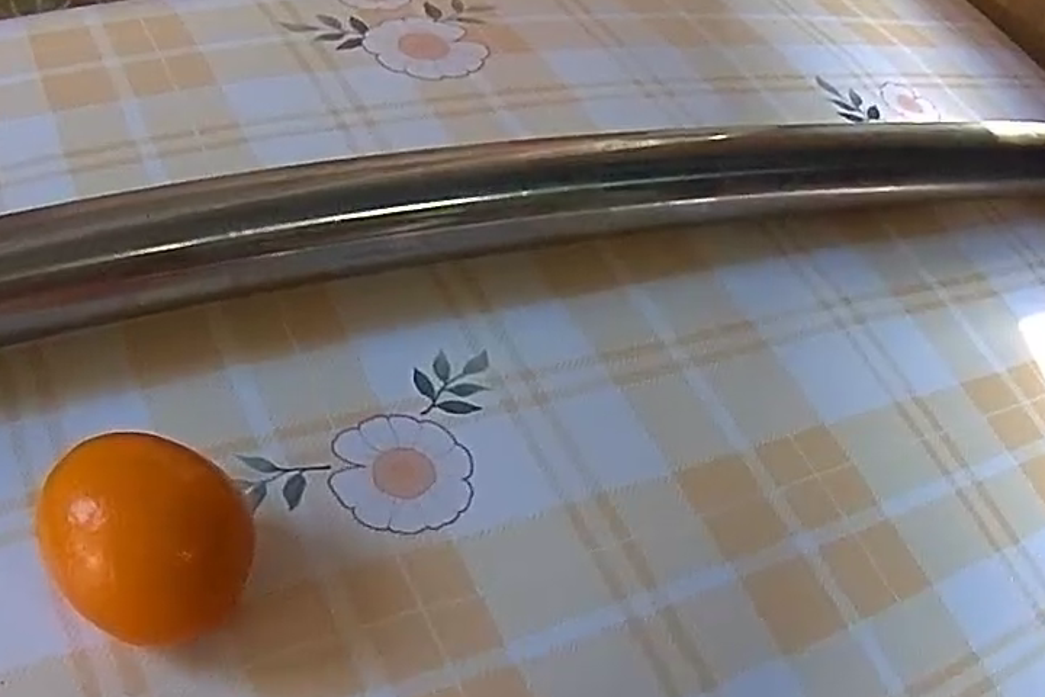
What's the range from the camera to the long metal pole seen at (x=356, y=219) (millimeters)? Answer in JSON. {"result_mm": 235}
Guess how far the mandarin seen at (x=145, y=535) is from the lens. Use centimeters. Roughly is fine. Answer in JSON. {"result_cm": 18}
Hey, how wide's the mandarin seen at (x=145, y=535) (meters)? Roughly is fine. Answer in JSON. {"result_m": 0.04}
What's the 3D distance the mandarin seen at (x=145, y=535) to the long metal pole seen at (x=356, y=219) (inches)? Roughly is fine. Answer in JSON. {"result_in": 4}
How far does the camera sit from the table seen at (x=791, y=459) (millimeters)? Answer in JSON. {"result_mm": 255}
